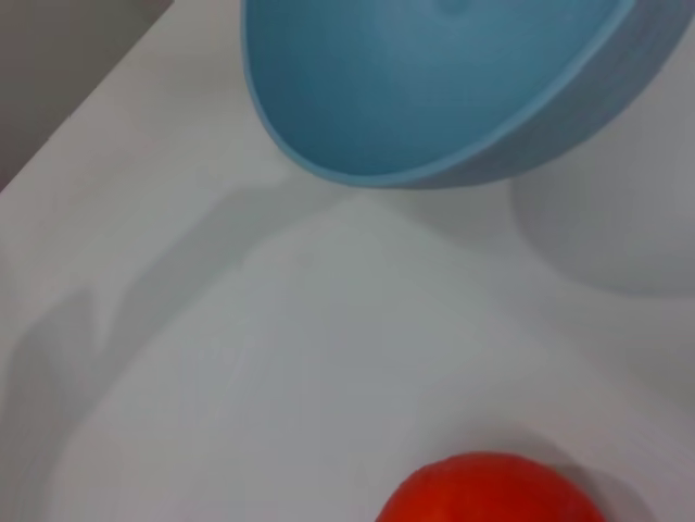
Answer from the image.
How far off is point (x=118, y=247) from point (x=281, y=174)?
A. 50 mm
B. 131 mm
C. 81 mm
B
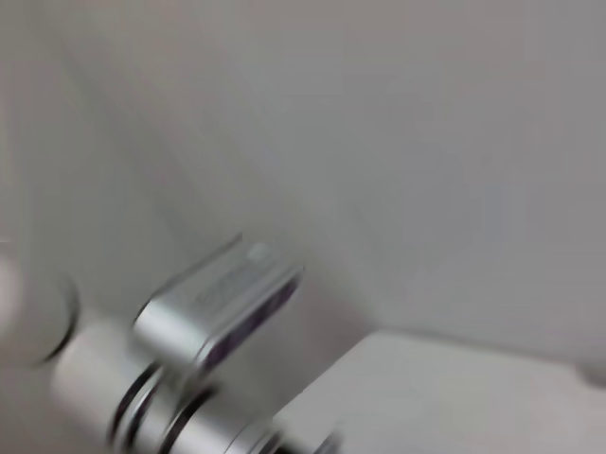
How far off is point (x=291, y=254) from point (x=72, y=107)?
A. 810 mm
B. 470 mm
B
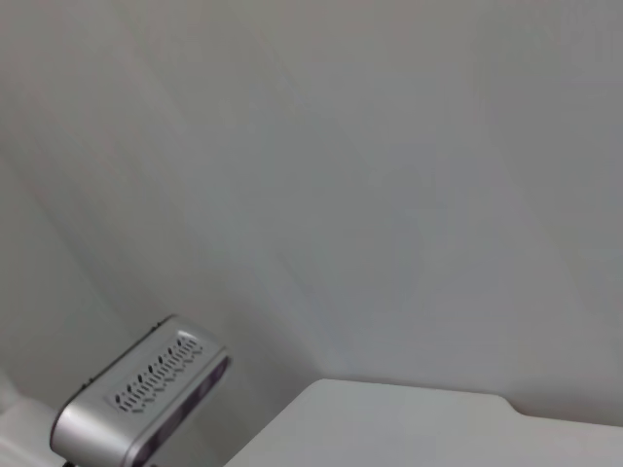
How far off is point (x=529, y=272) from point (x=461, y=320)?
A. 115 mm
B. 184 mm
A
